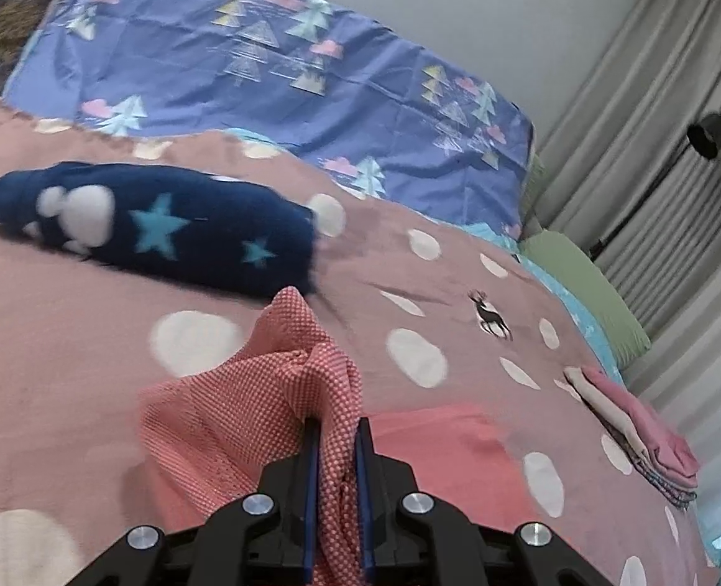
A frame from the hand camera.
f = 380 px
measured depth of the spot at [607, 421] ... 492 mm
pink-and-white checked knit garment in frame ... True
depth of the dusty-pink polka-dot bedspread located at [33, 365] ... 167 mm
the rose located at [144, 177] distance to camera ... Not visible
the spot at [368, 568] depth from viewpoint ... 58 mm
